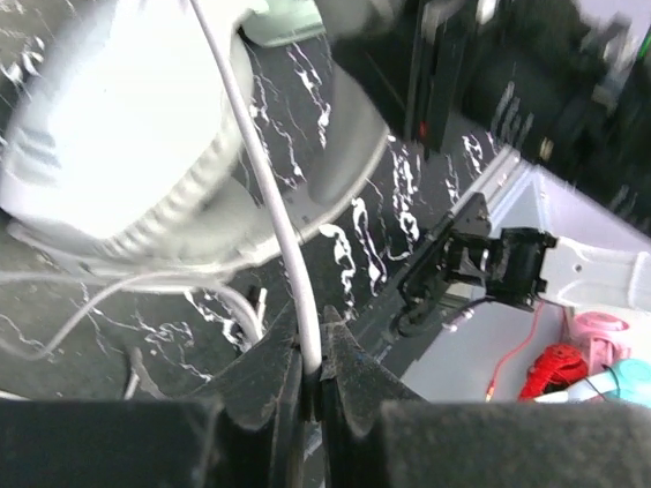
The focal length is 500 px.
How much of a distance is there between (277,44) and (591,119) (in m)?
0.281

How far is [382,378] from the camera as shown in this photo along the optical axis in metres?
0.085

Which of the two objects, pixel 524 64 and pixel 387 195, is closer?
pixel 524 64

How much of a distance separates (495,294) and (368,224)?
0.171 metres

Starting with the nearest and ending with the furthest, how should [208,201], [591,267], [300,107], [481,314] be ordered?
[208,201], [300,107], [591,267], [481,314]

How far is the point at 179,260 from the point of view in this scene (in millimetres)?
234

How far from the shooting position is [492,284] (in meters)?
0.560

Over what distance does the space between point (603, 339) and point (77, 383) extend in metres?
0.864

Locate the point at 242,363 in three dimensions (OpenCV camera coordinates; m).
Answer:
(-0.015, 0.022, 0.091)

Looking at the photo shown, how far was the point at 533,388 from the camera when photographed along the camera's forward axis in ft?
2.778

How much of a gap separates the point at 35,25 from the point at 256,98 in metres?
0.165

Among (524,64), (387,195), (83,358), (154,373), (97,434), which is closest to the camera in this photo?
(97,434)

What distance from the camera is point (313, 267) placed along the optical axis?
0.479 meters

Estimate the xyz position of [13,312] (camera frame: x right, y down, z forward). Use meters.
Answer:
(-0.191, 0.042, 0.301)

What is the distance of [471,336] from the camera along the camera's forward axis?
28.41 inches

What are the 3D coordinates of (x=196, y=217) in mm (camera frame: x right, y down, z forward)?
(-62, -13, 240)

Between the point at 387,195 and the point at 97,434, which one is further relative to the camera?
the point at 387,195

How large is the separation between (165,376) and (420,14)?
0.311 meters

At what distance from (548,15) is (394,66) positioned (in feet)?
0.248

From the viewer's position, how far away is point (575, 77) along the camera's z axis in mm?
185

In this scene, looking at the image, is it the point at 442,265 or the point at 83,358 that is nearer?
the point at 83,358

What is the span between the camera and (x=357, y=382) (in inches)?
3.24

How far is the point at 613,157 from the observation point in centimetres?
18.2
